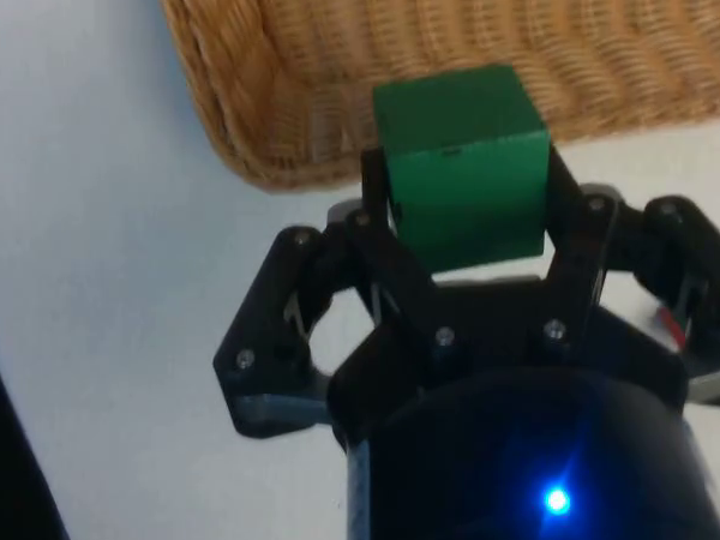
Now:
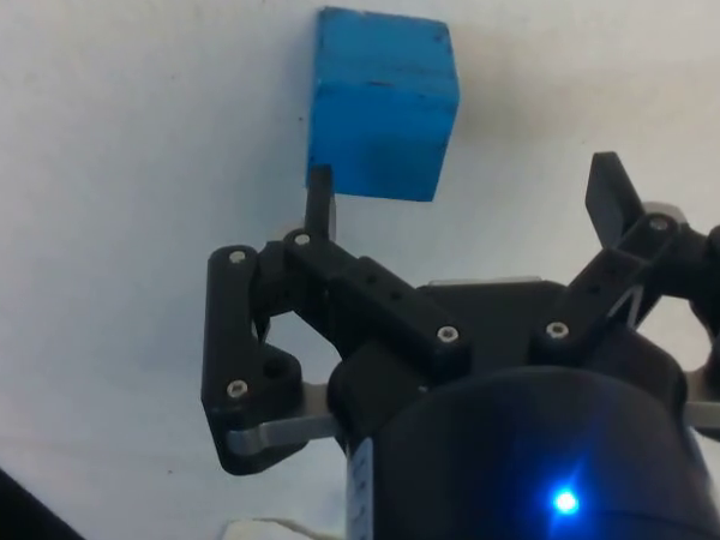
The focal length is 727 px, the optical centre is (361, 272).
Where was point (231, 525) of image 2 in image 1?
out of view
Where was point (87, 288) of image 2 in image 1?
[257, 499]
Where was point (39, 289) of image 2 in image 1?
[224, 498]
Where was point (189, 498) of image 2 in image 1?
out of view
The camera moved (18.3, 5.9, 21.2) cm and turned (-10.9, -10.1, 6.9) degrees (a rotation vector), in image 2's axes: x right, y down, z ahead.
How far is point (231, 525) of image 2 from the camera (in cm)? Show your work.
In image 1: out of view, so can't triangulate
Estimated depth ≈ 60.6 cm
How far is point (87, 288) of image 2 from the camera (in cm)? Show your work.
In image 1: (257, 499)
Lens distortion: small
With the camera's turn undone = (257, 499) rotated by (10.9, 10.1, -6.9) degrees = (406, 356)
Parallax in x = 406 − 87 = 319 px
Pixels from centre = 406 − 361 = 45 px
Depth = (focal length × move right − pixels from centre × move ahead) ÷ parallax = (727 × 18.3 − 45 × 21.2) ÷ 319 = (13304.1 − 954) ÷ 319 = 12350.1 ÷ 319 = 38.7 cm
